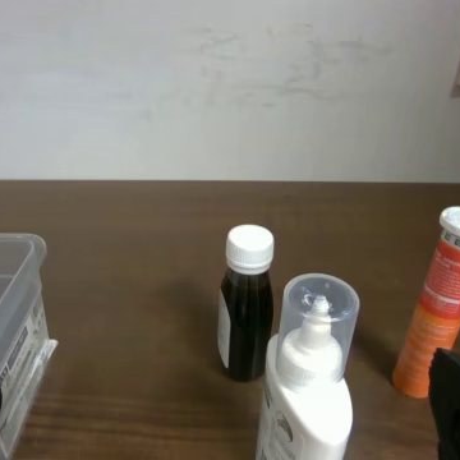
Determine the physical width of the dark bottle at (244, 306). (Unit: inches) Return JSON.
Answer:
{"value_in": 1.4}
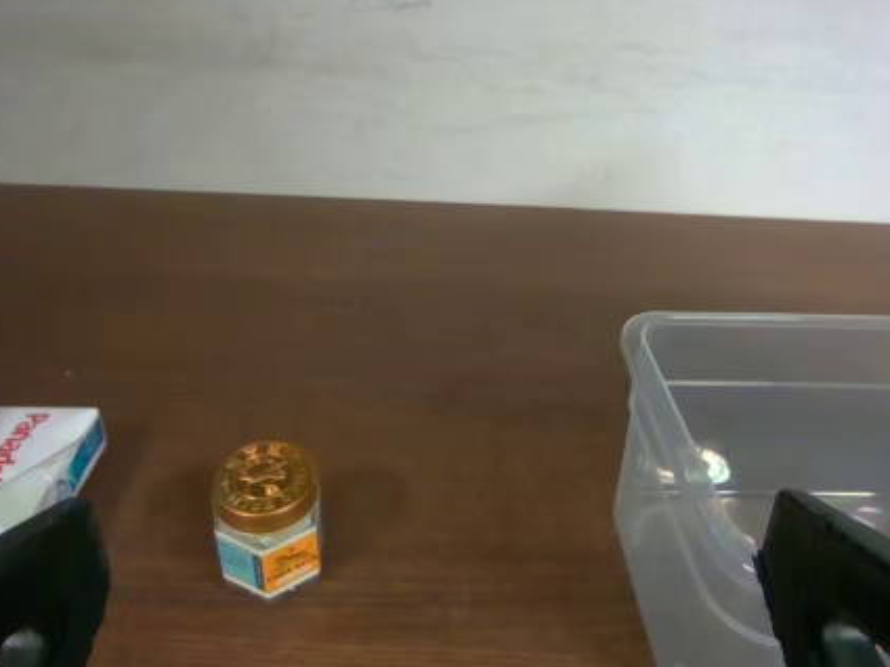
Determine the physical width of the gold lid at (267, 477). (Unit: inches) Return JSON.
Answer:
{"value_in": 1.5}
